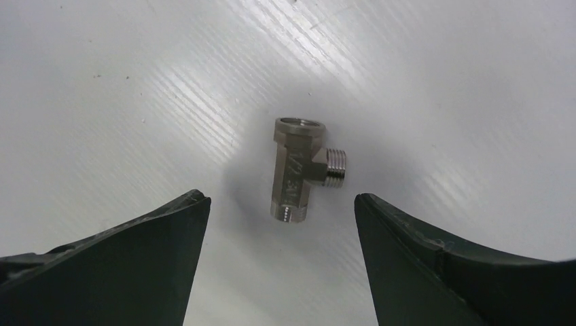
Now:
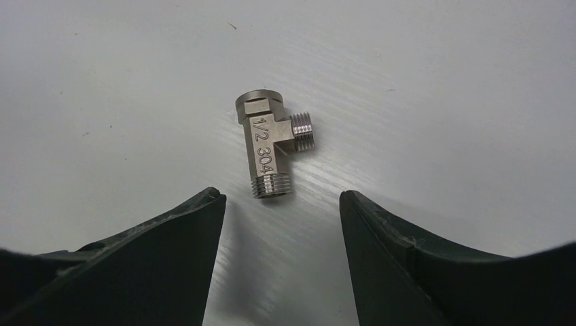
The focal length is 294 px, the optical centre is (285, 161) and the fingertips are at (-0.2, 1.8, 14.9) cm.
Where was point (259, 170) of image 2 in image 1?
[282, 201]
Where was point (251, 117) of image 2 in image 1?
[288, 149]
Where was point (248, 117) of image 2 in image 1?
[285, 148]
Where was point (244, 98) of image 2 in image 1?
[286, 129]
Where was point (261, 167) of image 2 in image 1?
[286, 199]
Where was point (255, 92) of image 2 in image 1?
[299, 128]
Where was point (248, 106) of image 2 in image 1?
[288, 138]
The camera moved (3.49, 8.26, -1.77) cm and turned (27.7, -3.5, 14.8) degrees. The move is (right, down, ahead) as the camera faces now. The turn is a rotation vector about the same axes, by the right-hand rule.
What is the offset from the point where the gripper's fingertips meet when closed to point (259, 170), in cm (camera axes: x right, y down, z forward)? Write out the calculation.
Match in image 1: (282, 201)
Lens distortion: small
With the camera's turn undone = (282, 201) rotated by (-27.7, 3.5, -14.8) degrees = (335, 365)
Parallax in y = 365 − 170 = 195 px
Pixels from centre = 365 − 161 = 204 px
Depth = (focal length × move down − pixels from centre × move ahead) / parallax = (294 × 8.26 − 204 × (-1.77)) / 195 = (2428.44 − (-361.08)) / 195 = 2789.52 / 195 = 14.3 cm
Right of the camera = (x − centre x) × depth / focal length = (259 − 285) × 14.3 / 294 = -1.3 cm
Down from the camera = (y − centre y) × depth / focal length = (170 − 161) × 14.3 / 294 = 0.4 cm
From the fingertips = (right, down, depth) − fingertips = (-1.3, 0.4, 14.3) − (-0.2, 1.8, 14.9) = (-1.1, -1.4, -0.6) cm
Between the fingers? maybe
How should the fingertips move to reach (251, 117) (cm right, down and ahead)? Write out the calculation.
Match in image 1: (288, 149)
Lens distortion: small
With the camera's turn undone = (288, 149) rotated by (-27.7, 3.5, -14.8) degrees = (324, 296)
Parallax in y = 296 − 117 = 179 px
Pixels from centre = 296 − 161 = 135 px
Depth = (focal length × move down − pixels from centre × move ahead) / parallax = (294 × 8.26 − 135 × (-1.77)) / 179 = (2428.44 − (-238.95)) / 179 = 2667.39 / 179 = 14.9 cm
Right of the camera = (x − centre x) × depth / focal length = (251 − 285) × 14.9 / 294 = -1.7 cm
Down from the camera = (y − centre y) × depth / focal length = (117 − 161) × 14.9 / 294 = -2.2 cm
From the fingertips = (right, down, depth) − fingertips = (-1.7, -2.2, 14.9) − (-0.2, 1.8, 14.9) = (-1.5, -4.0, 0.0) cm
Between the fingers? no
